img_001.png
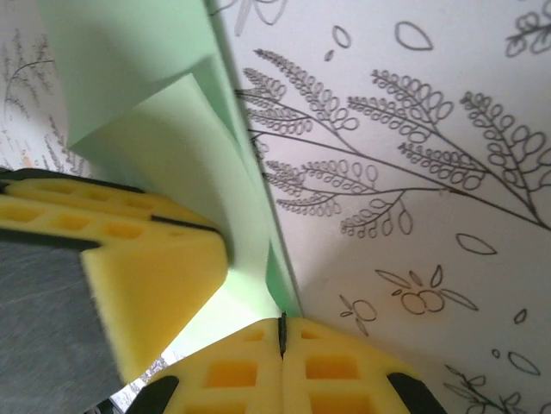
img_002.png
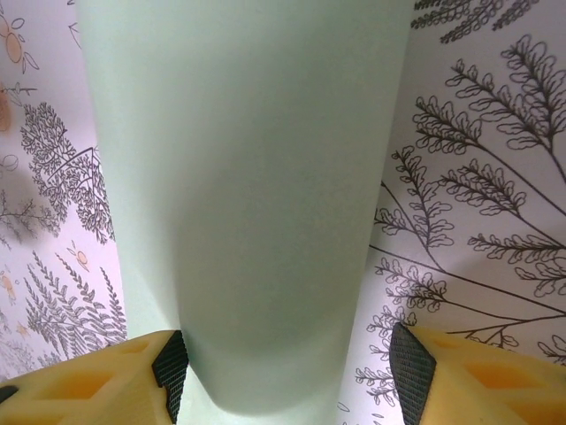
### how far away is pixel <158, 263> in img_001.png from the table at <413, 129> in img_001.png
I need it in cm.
6.3 cm.

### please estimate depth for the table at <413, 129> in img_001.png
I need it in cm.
6.0 cm.

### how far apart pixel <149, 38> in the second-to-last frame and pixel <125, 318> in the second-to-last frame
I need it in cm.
7.7 cm.

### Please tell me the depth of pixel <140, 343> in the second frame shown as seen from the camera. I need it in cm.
8.0 cm.

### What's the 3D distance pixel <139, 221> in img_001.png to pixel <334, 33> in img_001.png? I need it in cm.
6.7 cm.

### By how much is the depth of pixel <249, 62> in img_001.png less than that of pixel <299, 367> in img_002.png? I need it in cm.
2.4 cm.

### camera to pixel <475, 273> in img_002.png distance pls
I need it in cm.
8.4 cm.

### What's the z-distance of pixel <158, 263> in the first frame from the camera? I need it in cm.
8.0 cm.

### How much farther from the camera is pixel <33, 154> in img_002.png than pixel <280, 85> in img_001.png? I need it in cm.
9.9 cm.

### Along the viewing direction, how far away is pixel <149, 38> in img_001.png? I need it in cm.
9.7 cm.

